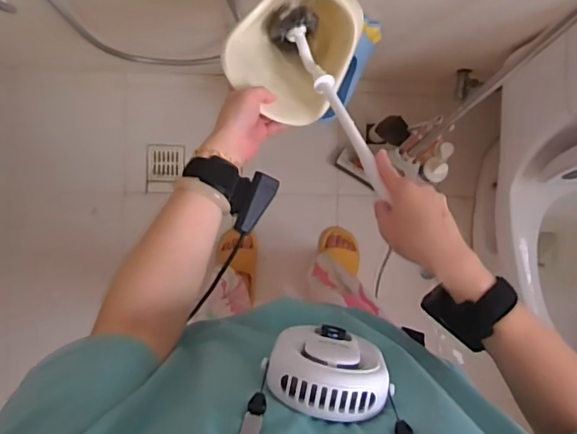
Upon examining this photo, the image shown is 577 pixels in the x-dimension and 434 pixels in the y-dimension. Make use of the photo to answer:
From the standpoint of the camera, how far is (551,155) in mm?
985

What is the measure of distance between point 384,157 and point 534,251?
677mm

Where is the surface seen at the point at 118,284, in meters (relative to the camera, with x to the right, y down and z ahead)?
(-0.148, 0.059, 0.464)

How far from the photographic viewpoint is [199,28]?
1020 millimetres

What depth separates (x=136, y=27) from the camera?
1.00 metres

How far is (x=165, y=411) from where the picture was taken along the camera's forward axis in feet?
1.08

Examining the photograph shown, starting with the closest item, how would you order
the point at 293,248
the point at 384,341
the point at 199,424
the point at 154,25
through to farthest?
the point at 199,424
the point at 384,341
the point at 154,25
the point at 293,248

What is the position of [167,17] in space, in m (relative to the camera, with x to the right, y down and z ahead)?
(-0.232, -0.385, 0.991)

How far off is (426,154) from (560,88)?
40.1 centimetres

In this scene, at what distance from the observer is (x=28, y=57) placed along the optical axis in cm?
127.4

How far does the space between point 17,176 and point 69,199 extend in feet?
0.46

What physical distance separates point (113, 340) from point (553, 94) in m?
0.87

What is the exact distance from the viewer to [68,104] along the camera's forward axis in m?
1.36

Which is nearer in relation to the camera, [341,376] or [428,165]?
[341,376]

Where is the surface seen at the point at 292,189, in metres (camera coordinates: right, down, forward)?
(0.013, -0.076, 1.381)

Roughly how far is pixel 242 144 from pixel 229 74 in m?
0.10

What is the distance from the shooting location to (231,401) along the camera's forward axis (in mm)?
334

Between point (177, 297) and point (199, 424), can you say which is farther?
point (177, 297)

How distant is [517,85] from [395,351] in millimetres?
807

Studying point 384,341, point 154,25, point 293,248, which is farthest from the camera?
point 293,248

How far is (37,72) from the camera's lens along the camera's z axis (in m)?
1.31

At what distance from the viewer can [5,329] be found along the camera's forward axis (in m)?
1.42

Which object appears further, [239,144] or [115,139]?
[115,139]
